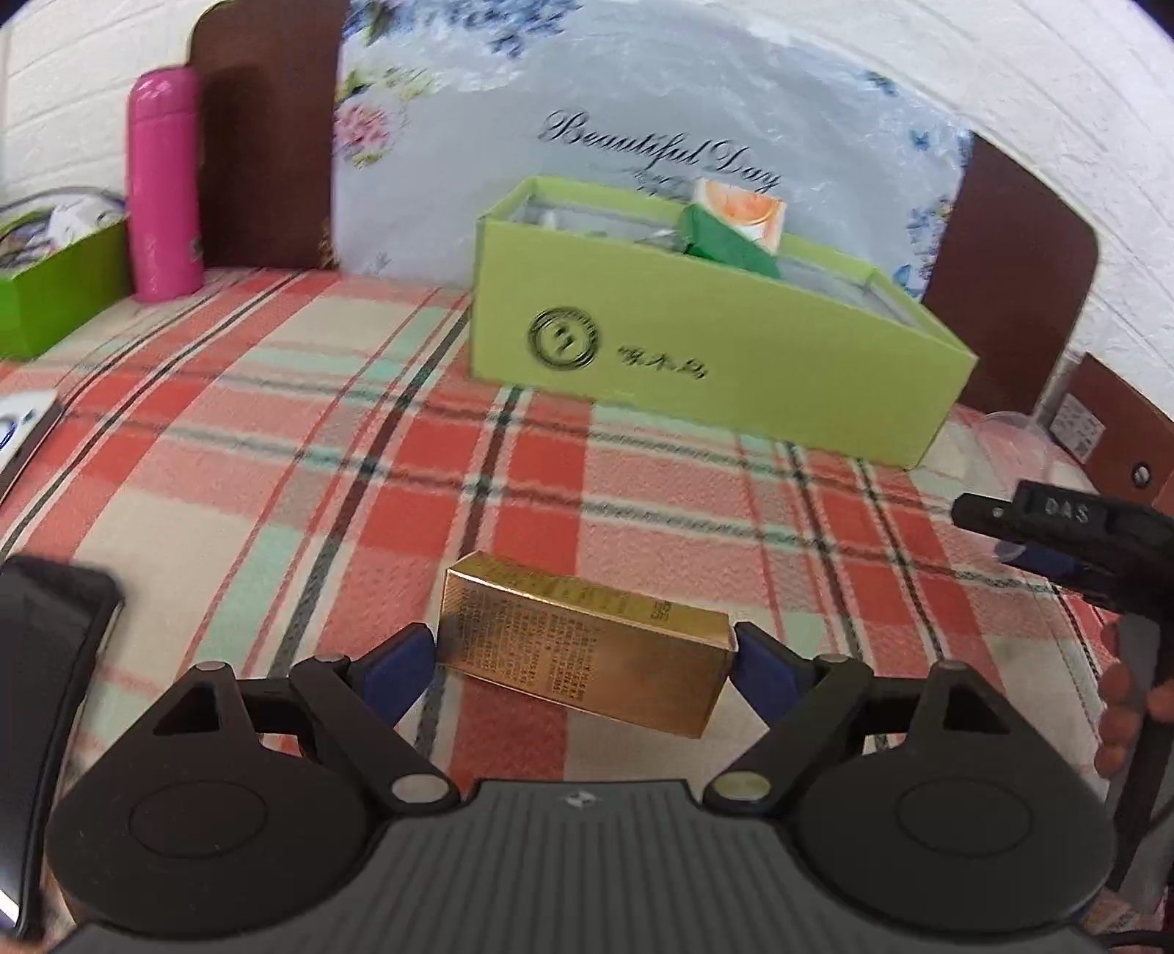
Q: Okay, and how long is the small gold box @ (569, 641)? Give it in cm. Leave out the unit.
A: 7.4
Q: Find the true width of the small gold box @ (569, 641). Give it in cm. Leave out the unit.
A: 3.3
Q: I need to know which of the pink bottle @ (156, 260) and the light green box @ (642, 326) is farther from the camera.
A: pink bottle
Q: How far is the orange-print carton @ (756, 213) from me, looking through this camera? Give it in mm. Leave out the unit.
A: 328
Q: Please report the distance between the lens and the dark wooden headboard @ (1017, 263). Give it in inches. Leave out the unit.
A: 13.2
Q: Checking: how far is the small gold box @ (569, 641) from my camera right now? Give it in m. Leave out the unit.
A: 0.132
